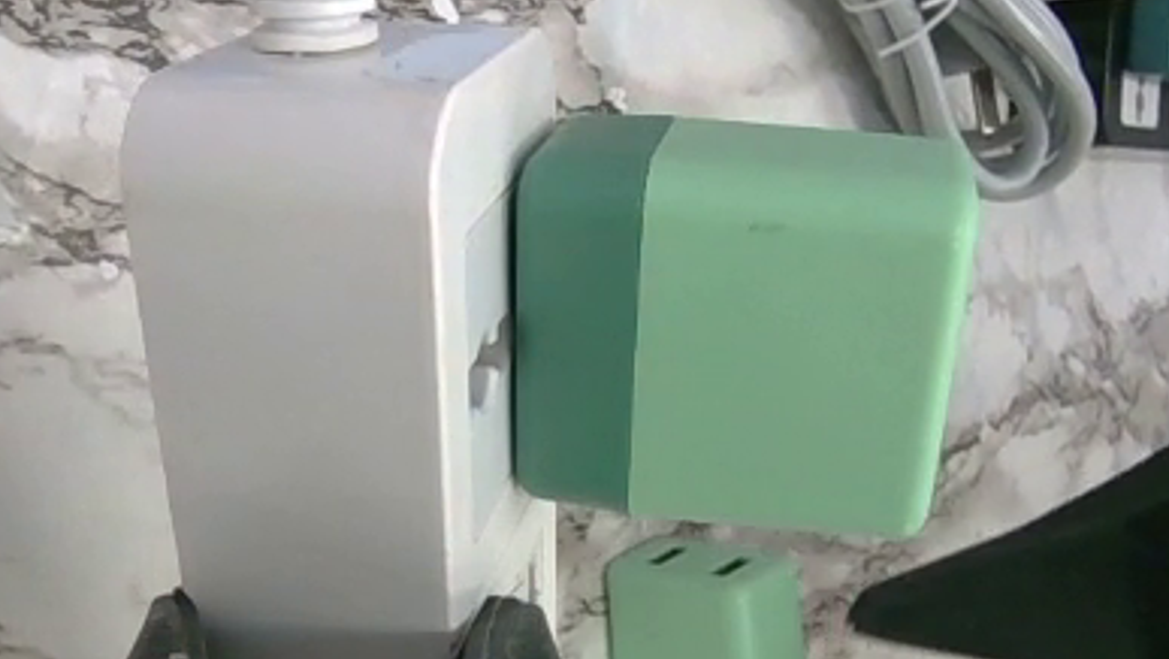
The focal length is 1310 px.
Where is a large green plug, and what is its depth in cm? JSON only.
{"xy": [756, 327], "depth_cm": 13.1}
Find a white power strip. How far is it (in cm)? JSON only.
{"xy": [303, 327], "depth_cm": 11.8}
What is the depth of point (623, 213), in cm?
12.9
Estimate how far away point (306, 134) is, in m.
0.110
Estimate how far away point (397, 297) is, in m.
0.115
